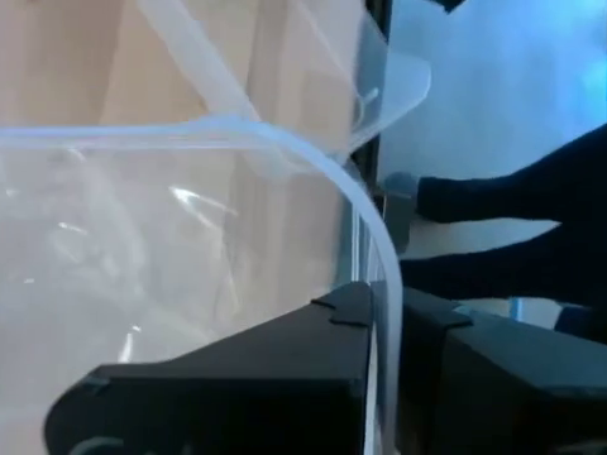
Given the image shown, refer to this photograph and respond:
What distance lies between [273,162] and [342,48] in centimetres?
12.8

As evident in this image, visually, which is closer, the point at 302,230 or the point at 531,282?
the point at 302,230

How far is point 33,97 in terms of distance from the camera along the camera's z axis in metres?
0.281

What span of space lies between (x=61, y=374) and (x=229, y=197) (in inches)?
6.36

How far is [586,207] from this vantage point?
0.761 m

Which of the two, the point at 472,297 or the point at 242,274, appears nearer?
the point at 242,274

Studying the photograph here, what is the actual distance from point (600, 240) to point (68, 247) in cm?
84.4

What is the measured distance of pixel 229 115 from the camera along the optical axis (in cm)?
32.2

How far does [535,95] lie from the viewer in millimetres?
1546

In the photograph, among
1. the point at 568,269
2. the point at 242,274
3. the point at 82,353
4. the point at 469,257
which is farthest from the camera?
the point at 469,257

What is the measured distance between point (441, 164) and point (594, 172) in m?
0.606

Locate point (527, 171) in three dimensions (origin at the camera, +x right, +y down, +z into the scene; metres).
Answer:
(0.520, -0.131, 0.909)

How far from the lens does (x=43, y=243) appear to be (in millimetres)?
274

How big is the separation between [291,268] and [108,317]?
0.137 meters

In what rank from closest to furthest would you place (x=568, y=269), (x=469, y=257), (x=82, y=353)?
(x=82, y=353) → (x=568, y=269) → (x=469, y=257)

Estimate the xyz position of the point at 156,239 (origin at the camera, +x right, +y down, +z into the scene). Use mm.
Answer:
(-105, 9, 301)

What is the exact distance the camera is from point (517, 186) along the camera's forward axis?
3.029ft

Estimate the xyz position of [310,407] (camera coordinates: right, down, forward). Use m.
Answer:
(0.001, 0.016, 0.037)

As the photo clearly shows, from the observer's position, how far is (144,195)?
0.987 ft

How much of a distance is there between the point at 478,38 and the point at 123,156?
1.527 metres

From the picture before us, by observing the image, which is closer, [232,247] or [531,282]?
[232,247]

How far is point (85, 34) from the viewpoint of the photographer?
295mm

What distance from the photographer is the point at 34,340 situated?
268mm
